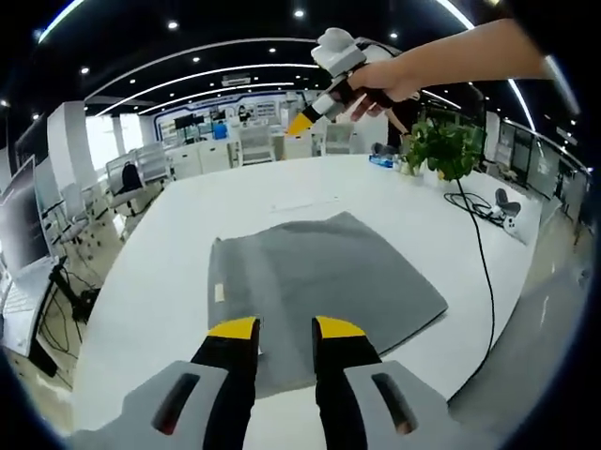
Between the potted plant seen at [442, 145] and the point at [255, 298], the lens is nearest to the point at [255, 298].
The Euclidean distance from the potted plant seen at [442, 145] to the point at [140, 207] measures 339.7 centimetres.
The small pale tag seen at [219, 292] sits 31.6 centimetres from the camera.
A straight line from the point at [334, 331] to the white table seen at [168, 272] would be 39.8 centimetres long.
The z-distance from the camera to the white table seen at [168, 272] is 35.8 centimetres.
Subtracting the depth of the point at [334, 331] from that of the point at [152, 174] gives 202.8 centimetres.
From the viewpoint of this photo, the point at [140, 207] is 232.5 centimetres away.
